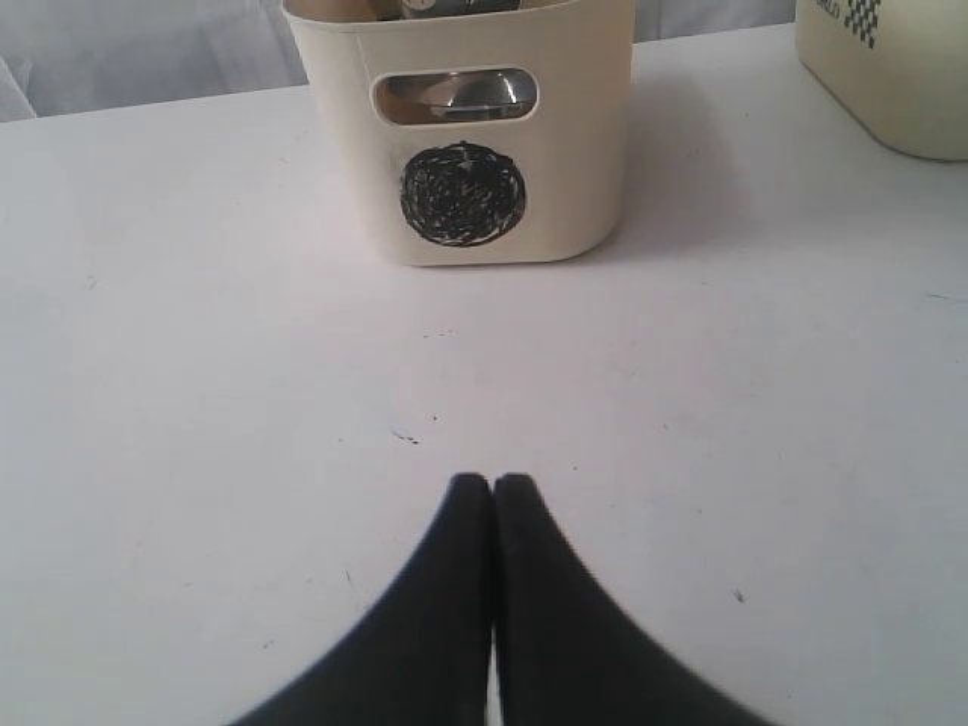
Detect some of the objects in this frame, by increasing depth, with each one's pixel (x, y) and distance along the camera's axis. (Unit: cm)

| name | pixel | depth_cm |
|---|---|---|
| beige container | [546, 183] | 38.3 |
| beige container | [900, 67] | 44.6 |

